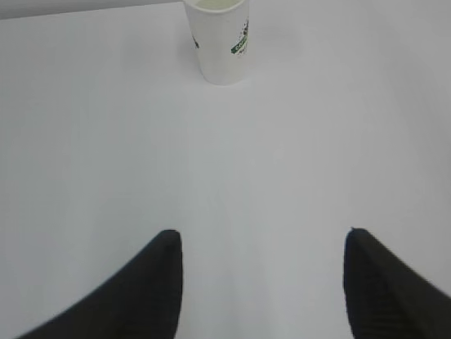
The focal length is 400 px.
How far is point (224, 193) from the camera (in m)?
0.410
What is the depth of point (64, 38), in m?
0.572
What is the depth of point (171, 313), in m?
0.108
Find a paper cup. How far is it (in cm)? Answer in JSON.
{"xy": [219, 26], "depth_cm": 42.5}
